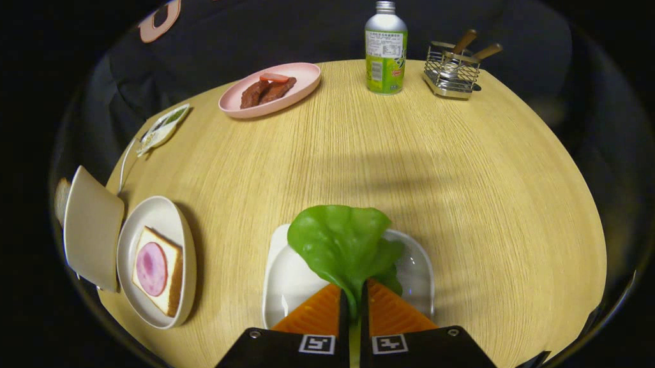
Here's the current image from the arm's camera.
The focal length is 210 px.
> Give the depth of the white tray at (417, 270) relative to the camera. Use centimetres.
15.0
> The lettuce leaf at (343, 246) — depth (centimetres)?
14.2
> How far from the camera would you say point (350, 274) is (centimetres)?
13.1
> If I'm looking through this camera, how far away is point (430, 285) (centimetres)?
13.7
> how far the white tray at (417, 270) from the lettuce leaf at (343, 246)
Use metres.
0.072
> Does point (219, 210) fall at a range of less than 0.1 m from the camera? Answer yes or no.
No
